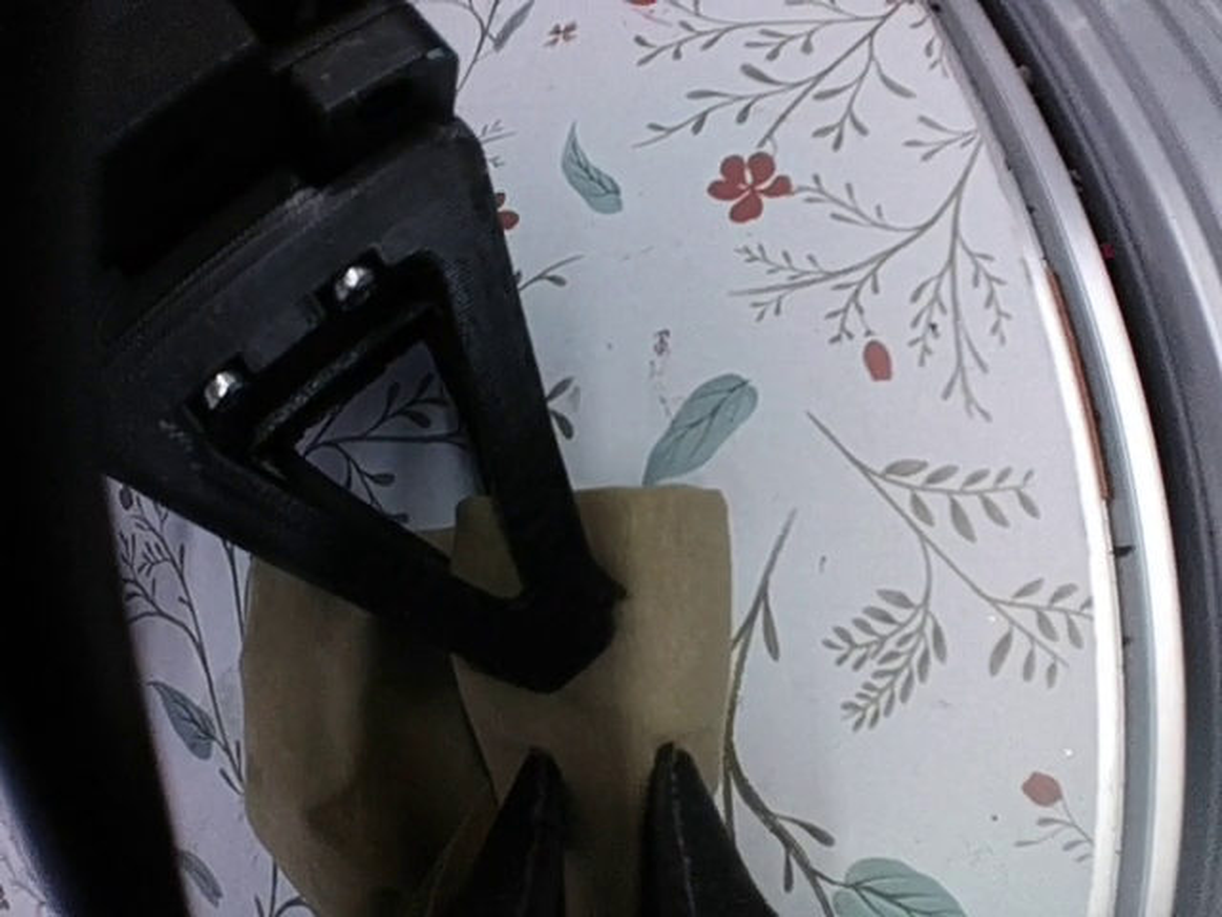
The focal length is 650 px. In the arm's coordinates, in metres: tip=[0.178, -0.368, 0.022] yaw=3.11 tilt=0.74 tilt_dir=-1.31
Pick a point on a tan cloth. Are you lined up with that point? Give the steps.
Tan cloth: at (655, 688)
Going straight down, the gripper lands at: (634, 755)
Offset right in the image: about 0.007 m
Offset up in the image: about 0.014 m
Image right, in the arm's axes = (cos(yaw), sin(yaw)) = (cos(3.11), sin(3.11)) = (-1.000, 0.032)
Image up, in the arm's axes = (-sin(yaw), cos(yaw)) = (-0.032, -1.000)
Move = offset right * image right + offset up * image up = 0.007 * (-1.000, 0.032) + 0.014 * (-0.032, -1.000) = (-0.007, -0.014) m
New position = tip + move = (0.178, -0.368) + (-0.007, -0.014) = (0.171, -0.382) m
Distance to move = sqrt((-0.007)^2 + (-0.014)^2) = 0.016 m
Lined up (within 0.02 m)? 0.016 < 0.02, so yes
